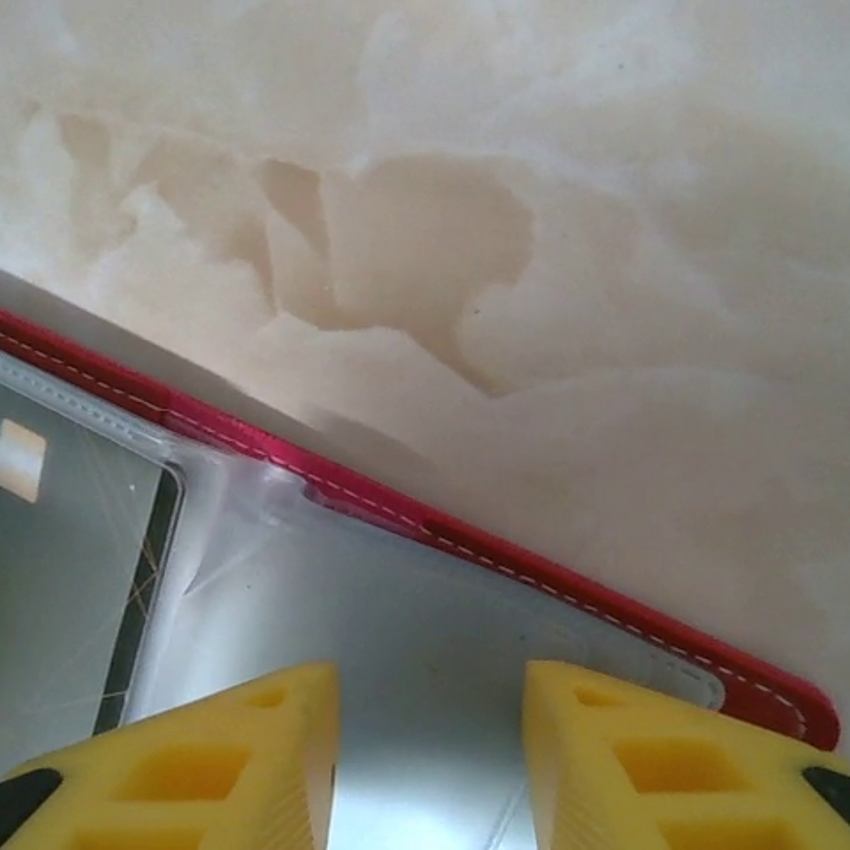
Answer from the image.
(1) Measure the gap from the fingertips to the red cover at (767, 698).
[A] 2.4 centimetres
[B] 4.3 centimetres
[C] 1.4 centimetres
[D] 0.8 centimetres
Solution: B
